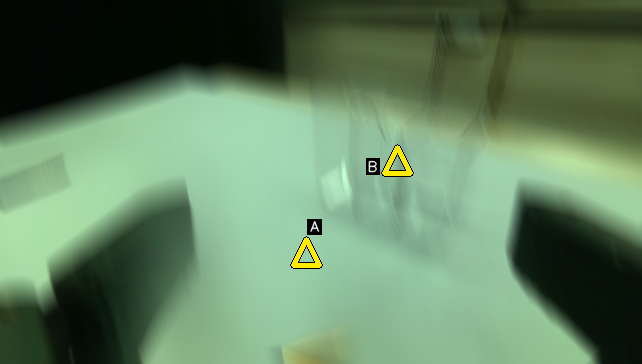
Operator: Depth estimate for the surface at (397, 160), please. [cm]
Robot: The surface at (397, 160) sits about 24.6 cm away.
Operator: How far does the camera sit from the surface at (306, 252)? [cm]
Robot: Around 26.3 cm.
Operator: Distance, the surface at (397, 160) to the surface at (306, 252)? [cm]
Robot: I get 10.1 cm.
